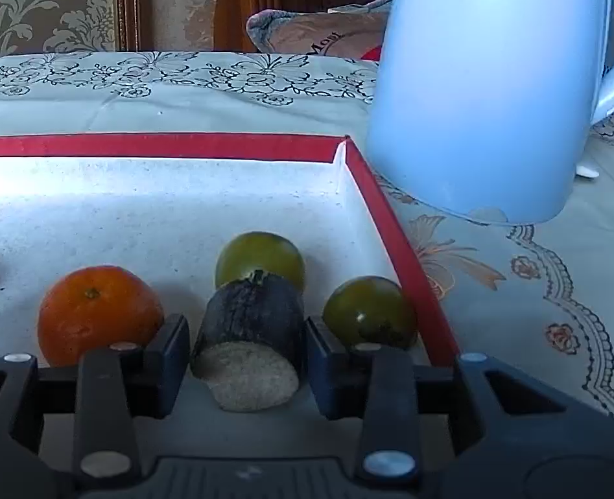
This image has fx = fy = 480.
### What's the distance from my viewpoint to pixel 16,368? [inches] Roughly is fine. Answer in JSON.
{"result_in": 3}

### is pixel 11,337 closer than 3.9 inches to the camera
Answer in JSON.
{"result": false}

### Checking: how far is pixel 497,312 from my camera right now? [inches] Roughly is fine. Answer in JSON.
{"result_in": 8}

